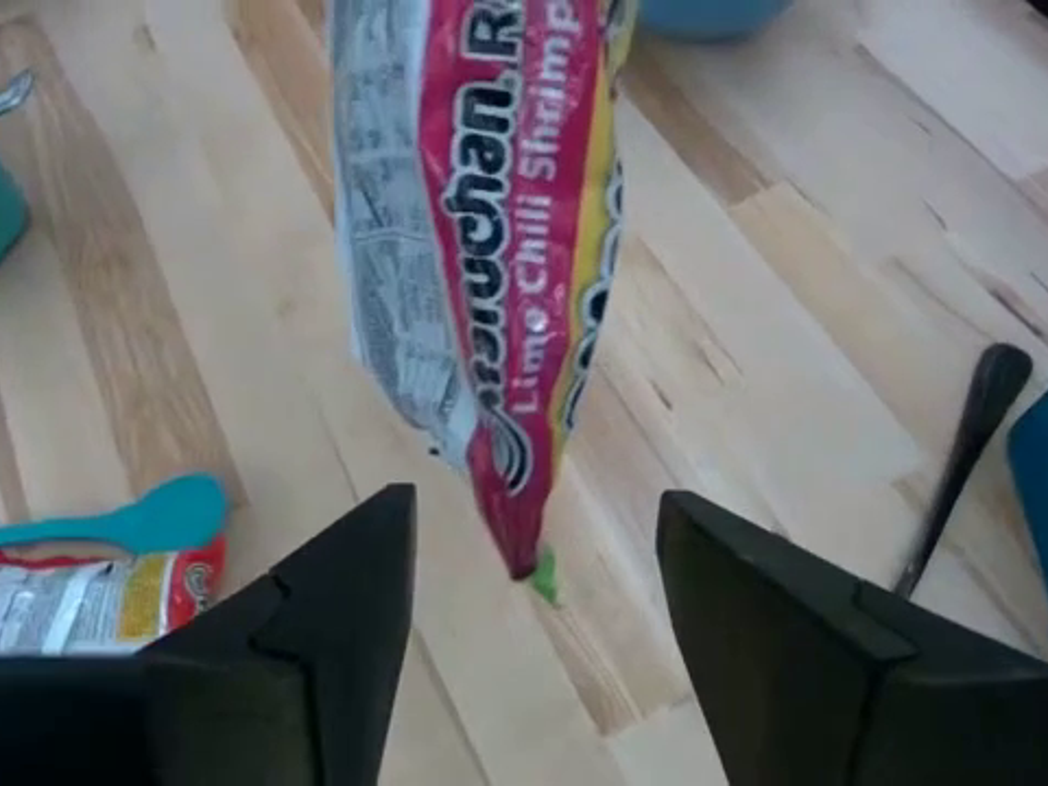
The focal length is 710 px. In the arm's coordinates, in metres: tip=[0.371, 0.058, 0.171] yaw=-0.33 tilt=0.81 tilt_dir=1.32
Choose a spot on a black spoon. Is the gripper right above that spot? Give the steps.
Black spoon: pixel (1005, 363)
Going straight down, the gripper lands at: (541, 551)
Gap right in the image ~ 0.207 m
Gap up in the image ~ 0.117 m
Image right, in the arm's axes = (cos(yaw), sin(yaw)) = (cos(-0.33), sin(-0.33)) = (0.946, -0.324)
Image up, in the arm's axes = (-sin(yaw), cos(yaw)) = (0.324, 0.946)
Move = gap right * image right + gap up * image up = 0.207 * (0.946, -0.324) + 0.117 * (0.324, 0.946) = (0.234, 0.044) m
New position = tip + move = (0.371, 0.058) + (0.234, 0.044) = (0.605, 0.102) m
Length of the move = sqrt(0.234**2 + 0.044**2) = 0.238 m
Lined up (within 0.02 m)? 0.238 >= 0.02, so no
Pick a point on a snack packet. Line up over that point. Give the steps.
Snack packet: pixel (60, 603)
Going straight down, the gripper lands at: (541, 551)
Gap right in the image ~ -0.175 m
Gap up in the image ~ 0.013 m, ignoring height (the point only appears below the landing spot because of the viewpoint)
Image right, in the arm's axes = (cos(yaw), sin(yaw)) = (cos(-0.33), sin(-0.33)) = (0.946, -0.324)
Image up, in the arm's axes = (-sin(yaw), cos(yaw)) = (0.324, 0.946)
Move = gap right * image right + gap up * image up = -0.175 * (0.946, -0.324) + 0.013 * (0.324, 0.946) = (-0.161, 0.069) m
New position = tip + move = (0.371, 0.058) + (-0.161, 0.069) = (0.210, 0.127) m
Length of the move = sqrt((-0.161)**2 + 0.069**2) = 0.175 m
Lined up already (within 0.02 m)? 0.175 >= 0.02, so no
